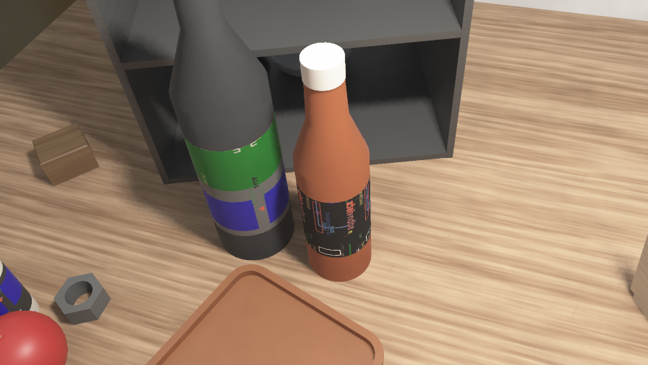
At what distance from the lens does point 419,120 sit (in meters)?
0.657

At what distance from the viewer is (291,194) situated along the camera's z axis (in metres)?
0.608

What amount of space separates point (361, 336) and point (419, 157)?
0.220m

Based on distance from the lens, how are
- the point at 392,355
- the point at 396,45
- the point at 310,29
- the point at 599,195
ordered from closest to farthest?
the point at 392,355 < the point at 310,29 < the point at 599,195 < the point at 396,45

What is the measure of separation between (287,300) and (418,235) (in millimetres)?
142

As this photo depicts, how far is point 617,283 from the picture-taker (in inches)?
20.14

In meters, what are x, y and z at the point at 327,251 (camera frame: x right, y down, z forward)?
(0.003, 0.060, 0.499)

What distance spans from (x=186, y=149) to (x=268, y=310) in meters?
0.230

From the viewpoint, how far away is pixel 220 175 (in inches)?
18.32

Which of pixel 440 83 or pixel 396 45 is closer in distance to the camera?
pixel 440 83

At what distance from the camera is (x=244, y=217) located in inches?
19.91

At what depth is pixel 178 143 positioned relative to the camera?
0.661m

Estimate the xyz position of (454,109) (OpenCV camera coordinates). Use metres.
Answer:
(0.130, -0.072, 0.574)

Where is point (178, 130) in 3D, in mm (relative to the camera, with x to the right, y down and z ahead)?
(-170, -60, 675)

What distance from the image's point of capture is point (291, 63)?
73.8 centimetres

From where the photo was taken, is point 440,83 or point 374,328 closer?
point 374,328

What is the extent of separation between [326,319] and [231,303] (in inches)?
3.46

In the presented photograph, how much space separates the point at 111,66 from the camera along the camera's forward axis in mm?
781

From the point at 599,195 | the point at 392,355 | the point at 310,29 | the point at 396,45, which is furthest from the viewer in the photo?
the point at 396,45

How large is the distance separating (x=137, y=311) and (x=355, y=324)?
0.657 ft

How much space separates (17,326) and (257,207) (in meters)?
0.210

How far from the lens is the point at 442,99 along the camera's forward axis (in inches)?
24.10

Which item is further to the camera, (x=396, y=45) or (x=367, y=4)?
(x=396, y=45)
